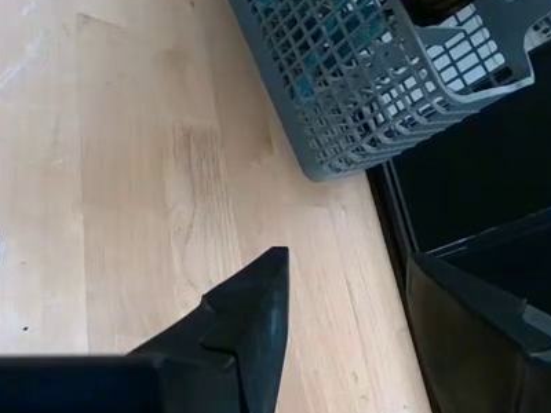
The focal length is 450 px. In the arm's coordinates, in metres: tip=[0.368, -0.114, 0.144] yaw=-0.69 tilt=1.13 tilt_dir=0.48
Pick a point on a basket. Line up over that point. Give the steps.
Basket: at (376, 80)
Going straight down, the gripper lands at: (115, 376)
Gap right in the picture ≈ 0.096 m
Gap up in the picture ≈ 0.189 m
Picture right, in the arm's axes = (cos(yaw), sin(yaw)) = (cos(-0.69), sin(-0.69)) = (0.771, -0.637)
Picture up, in the arm's axes = (-sin(yaw), cos(yaw)) = (0.637, 0.771)
Move = gap right × picture right + gap up × picture up = 0.096 × (0.771, -0.637) + 0.189 × (0.637, 0.771) = (0.194, 0.085) m
Goal = tip + move = (0.368, -0.114) + (0.194, 0.085) = (0.562, -0.029) m
Length of the move = √(0.194² + 0.085²) = 0.212 m
Lined up to begin with (within 0.02 m)? 0.212 ≥ 0.02, so no
